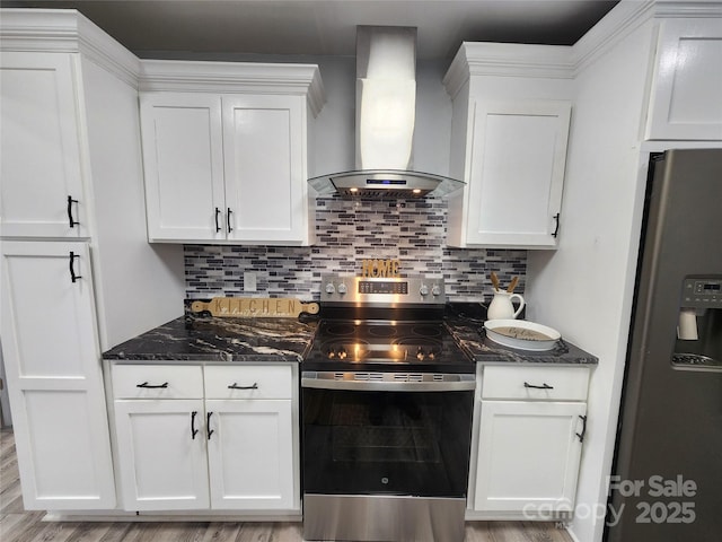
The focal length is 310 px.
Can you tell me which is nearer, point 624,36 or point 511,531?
point 624,36

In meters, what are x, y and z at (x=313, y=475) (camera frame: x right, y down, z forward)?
(-0.22, 0.93, 1.40)

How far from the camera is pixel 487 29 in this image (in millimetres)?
1561

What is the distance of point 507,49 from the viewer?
1.46 m

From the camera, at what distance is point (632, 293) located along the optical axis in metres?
1.18

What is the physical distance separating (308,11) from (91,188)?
1.23 meters

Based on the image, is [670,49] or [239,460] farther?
[239,460]

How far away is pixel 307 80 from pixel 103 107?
88cm

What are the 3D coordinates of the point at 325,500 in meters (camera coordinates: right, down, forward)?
(-0.16, 1.04, 1.41)

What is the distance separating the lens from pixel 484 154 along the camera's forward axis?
61.4 inches

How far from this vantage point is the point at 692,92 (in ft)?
3.58

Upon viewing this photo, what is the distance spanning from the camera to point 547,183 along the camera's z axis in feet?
5.16

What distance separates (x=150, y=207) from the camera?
5.20ft

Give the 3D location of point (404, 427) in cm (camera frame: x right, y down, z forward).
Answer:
(19, 70, 138)

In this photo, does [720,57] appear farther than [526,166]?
No

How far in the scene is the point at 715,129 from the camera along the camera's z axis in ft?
3.61

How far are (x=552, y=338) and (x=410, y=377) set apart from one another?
73cm

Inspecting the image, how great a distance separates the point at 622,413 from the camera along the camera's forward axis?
1.24 metres

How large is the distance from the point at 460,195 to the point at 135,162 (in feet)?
5.40

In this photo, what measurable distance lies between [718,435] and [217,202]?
2319 millimetres

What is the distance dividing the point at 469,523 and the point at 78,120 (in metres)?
2.51
